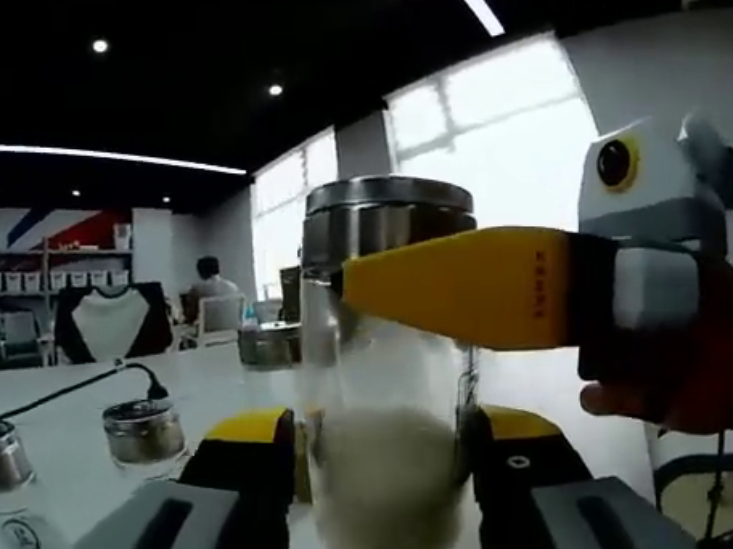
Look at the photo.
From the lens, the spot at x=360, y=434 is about 0.081 m away.
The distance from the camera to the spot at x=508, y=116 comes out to 2.192 m.
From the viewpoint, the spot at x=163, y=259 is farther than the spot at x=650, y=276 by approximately 4.394 m.
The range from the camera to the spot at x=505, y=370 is 0.438 m.
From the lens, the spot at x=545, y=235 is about 0.060 m away.
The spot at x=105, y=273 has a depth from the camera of 3.686 m.
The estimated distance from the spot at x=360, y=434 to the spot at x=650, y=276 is 0.082 m.
